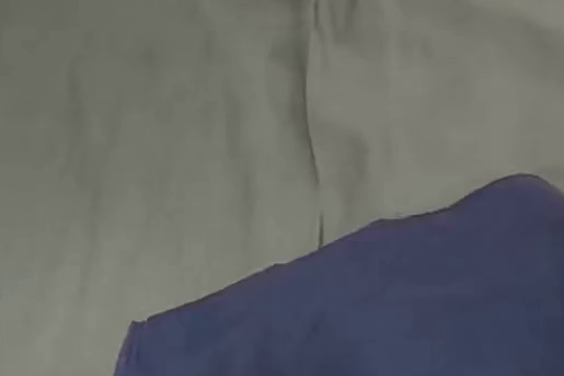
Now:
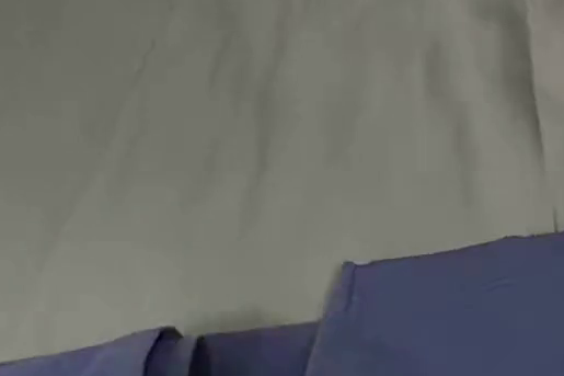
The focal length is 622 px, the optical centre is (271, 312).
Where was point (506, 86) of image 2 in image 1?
[290, 120]
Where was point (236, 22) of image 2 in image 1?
[83, 116]
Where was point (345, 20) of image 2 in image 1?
[165, 93]
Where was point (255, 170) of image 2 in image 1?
[88, 251]
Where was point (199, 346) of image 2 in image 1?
out of view
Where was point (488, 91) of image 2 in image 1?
[274, 129]
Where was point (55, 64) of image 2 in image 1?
out of view
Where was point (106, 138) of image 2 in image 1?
out of view
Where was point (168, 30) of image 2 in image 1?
[33, 135]
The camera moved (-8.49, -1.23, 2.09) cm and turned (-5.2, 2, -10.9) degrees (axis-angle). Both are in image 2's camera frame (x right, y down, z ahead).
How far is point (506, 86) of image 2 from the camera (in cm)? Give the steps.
Same point in image 1: (290, 120)
Lens distortion: too large to triangulate
Estimated depth ~ 25.0 cm
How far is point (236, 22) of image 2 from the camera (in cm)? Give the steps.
Same point in image 1: (83, 116)
Lens distortion: too large to triangulate
Estimated depth ~ 34.3 cm
